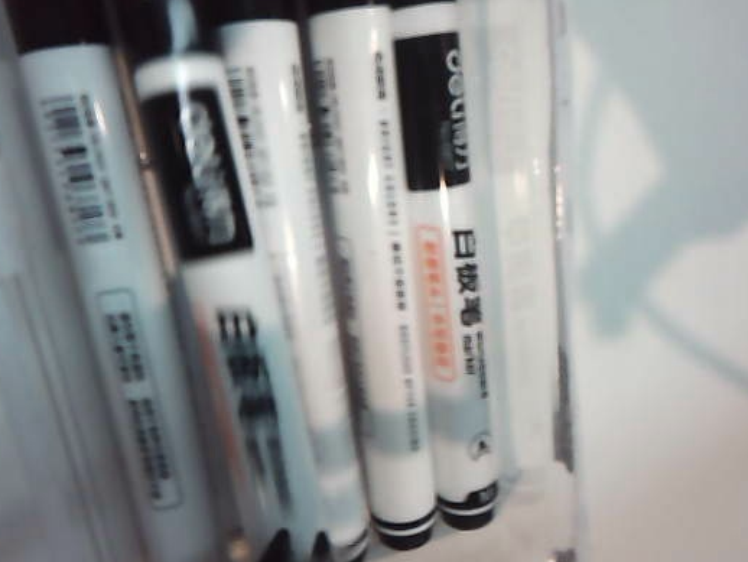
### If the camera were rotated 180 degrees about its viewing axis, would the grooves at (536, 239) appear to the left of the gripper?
yes

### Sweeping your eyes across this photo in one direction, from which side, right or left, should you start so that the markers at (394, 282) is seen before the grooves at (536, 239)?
left

